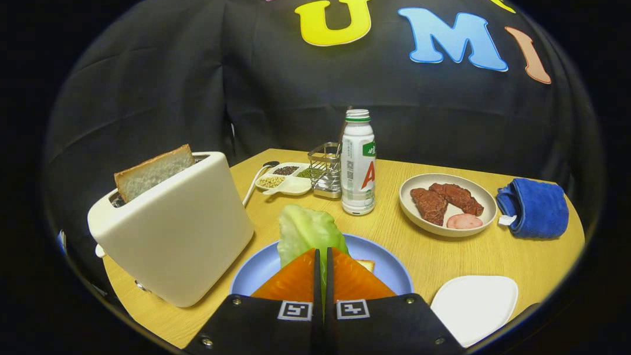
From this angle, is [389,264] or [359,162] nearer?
[389,264]

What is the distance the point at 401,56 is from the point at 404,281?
67.6 cm

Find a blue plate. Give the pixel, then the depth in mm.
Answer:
(390, 268), 203 mm

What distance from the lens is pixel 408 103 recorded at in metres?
0.525

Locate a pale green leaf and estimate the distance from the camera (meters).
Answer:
(309, 230), 0.157 meters

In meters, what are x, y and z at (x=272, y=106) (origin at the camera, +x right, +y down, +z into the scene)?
(-0.185, -0.343, 0.749)

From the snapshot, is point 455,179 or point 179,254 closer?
point 179,254

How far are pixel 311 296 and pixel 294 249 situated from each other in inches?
2.88

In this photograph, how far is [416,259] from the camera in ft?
0.752

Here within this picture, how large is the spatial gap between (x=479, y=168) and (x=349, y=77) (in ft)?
1.935

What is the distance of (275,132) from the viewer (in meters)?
0.808

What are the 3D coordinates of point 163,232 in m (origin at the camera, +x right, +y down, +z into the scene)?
(-0.155, 0.064, 0.142)

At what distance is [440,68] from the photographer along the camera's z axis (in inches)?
16.30

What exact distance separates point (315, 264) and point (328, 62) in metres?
0.702

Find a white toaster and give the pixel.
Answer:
[176, 232]

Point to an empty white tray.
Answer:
(474,308)

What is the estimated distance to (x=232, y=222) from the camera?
0.252m

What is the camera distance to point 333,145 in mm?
447

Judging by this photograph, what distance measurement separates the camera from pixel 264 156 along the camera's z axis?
73.3cm

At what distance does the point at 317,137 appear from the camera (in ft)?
2.388

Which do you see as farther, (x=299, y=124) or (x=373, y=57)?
(x=299, y=124)

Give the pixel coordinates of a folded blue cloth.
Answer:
(535, 208)

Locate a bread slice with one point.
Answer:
[367,264]
